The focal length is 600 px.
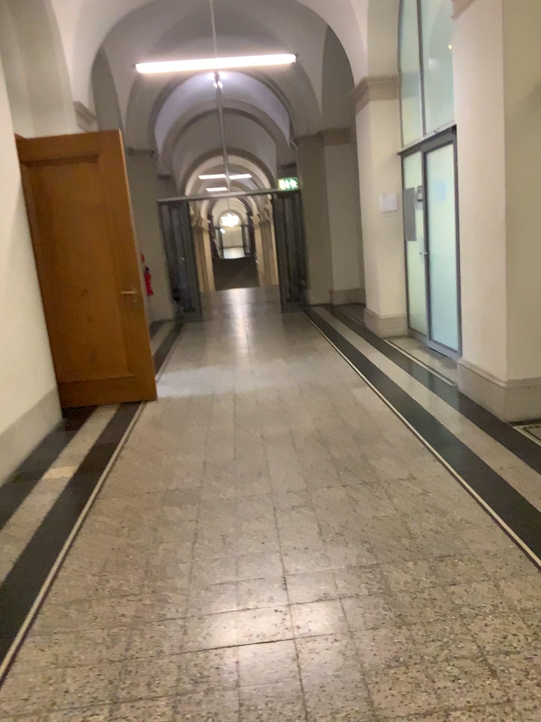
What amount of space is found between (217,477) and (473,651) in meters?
1.93

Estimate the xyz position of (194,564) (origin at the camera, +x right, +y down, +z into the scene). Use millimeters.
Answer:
(-342, 909, 2656)

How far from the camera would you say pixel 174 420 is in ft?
15.7

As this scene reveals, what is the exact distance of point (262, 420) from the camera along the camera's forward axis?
15.1ft

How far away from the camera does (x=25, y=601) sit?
249cm

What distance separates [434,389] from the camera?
16.1 feet

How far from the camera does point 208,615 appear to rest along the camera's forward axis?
2.30 metres

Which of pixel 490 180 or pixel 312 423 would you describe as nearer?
pixel 490 180

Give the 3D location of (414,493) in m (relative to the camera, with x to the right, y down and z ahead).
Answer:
(0.75, 0.71, 3.15)

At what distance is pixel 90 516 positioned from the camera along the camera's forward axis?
3225mm

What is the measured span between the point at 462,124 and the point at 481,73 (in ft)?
1.25

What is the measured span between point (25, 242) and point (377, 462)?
10.6 feet

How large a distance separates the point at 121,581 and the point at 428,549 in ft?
4.38

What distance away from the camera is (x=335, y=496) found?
3.19 meters

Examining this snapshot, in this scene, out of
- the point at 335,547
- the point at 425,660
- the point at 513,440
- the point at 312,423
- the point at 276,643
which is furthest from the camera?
the point at 312,423

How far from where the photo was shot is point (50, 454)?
424 centimetres

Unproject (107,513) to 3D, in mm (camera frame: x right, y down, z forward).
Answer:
(-889, 834, 3236)

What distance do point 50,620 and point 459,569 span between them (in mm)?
1645

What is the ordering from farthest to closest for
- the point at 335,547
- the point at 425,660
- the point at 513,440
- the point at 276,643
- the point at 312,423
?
the point at 312,423 → the point at 513,440 → the point at 335,547 → the point at 276,643 → the point at 425,660

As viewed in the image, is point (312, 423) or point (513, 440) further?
point (312, 423)

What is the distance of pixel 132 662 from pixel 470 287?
338 cm

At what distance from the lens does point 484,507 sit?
292cm

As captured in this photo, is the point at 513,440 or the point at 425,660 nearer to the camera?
the point at 425,660
